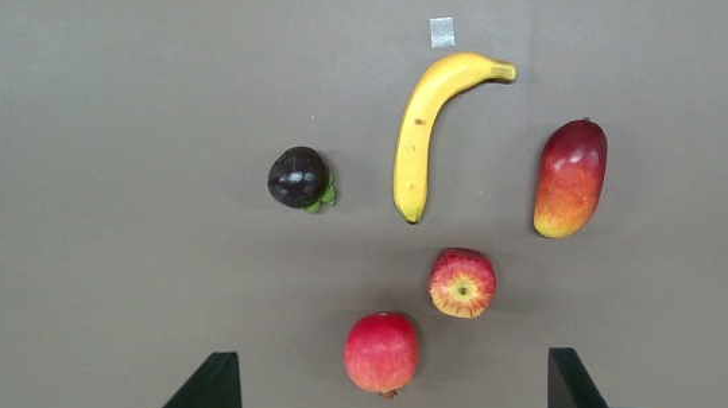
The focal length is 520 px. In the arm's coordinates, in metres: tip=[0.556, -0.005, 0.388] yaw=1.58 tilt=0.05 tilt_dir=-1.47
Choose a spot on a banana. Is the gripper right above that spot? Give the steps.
Banana: at (463, 70)
Spot straight below the gripper: (438, 188)
Error right in the image ~ 0.028 m
Error up in the image ~ 0.121 m
Image right, in the arm's axes = (cos(yaw), sin(yaw)) = (cos(1.58), sin(1.58)) = (-0.009, 1.000)
Image up, in the arm's axes = (-sin(yaw), cos(yaw)) = (-1.000, -0.009)
Move = error right * image right + error up * image up = 0.028 * (-0.009, 1.000) + 0.121 * (-1.000, -0.009) = (-0.121, 0.027) m
Goal = tip + move = (0.556, -0.005) + (-0.121, 0.027) = (0.435, 0.022) m
Length of the move = sqrt((-0.121)**2 + 0.027**2) = 0.124 m
Lined up (within 0.02 m)? 0.124 >= 0.02, so no
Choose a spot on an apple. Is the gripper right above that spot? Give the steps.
Apple: at (463, 283)
Spot straight below the gripper: (438, 188)
Error right in the image ~ 0.024 m
Error up in the image ~ -0.083 m
Image right, in the arm's axes = (cos(yaw), sin(yaw)) = (cos(1.58), sin(1.58)) = (-0.009, 1.000)
Image up, in the arm's axes = (-sin(yaw), cos(yaw)) = (-1.000, -0.009)
Move = error right * image right + error up * image up = 0.024 * (-0.009, 1.000) + (-0.083) * (-1.000, -0.009) = (0.083, 0.025) m
Goal = tip + move = (0.556, -0.005) + (0.083, 0.025) = (0.639, 0.020) m
Length of the move = sqrt(0.083**2 + 0.025**2) = 0.087 m
Lined up (within 0.02 m)? 0.087 >= 0.02, so no
